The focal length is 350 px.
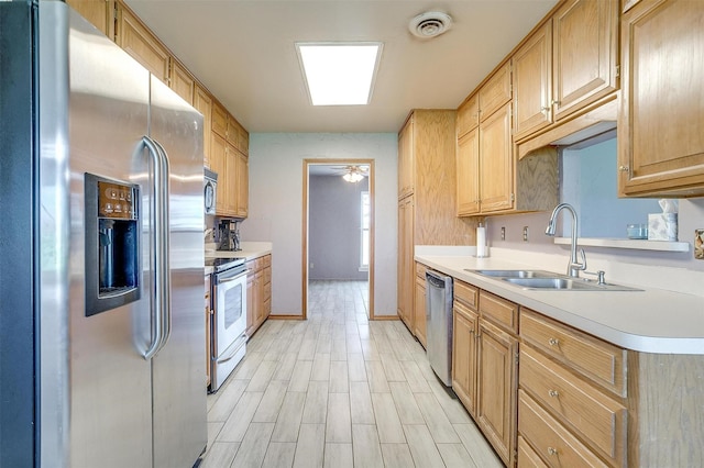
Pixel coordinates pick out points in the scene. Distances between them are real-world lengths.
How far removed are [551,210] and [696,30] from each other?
4.74 feet

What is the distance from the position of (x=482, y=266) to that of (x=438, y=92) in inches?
64.1

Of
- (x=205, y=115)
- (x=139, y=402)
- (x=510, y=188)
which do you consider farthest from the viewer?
(x=205, y=115)

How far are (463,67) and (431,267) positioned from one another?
1585mm

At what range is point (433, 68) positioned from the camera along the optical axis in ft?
8.74

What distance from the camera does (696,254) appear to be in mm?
1386

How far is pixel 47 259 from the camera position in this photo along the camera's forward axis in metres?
0.86

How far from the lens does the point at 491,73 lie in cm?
272

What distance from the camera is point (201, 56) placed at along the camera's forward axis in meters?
2.48

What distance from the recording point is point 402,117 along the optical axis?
381cm

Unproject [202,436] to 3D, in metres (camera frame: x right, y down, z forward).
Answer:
(-0.73, 1.00, 1.70)

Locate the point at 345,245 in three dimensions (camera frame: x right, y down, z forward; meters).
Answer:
(-0.14, 0.27, 7.99)

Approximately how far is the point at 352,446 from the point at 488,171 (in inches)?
86.1

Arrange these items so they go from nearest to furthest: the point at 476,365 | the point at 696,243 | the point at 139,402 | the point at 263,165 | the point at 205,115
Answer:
the point at 139,402 → the point at 696,243 → the point at 476,365 → the point at 205,115 → the point at 263,165

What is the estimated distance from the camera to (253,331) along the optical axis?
363cm

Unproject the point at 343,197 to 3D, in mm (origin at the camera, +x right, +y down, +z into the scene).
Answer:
(-192, -856, 8023)

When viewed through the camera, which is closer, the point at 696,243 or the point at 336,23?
the point at 696,243

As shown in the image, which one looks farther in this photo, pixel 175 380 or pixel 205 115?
pixel 205 115

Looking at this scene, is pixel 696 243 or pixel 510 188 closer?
pixel 696 243

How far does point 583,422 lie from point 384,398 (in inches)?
59.0

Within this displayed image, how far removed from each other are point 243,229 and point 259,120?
1.38 meters

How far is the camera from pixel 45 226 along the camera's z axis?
86cm

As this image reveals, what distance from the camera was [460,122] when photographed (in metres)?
3.47
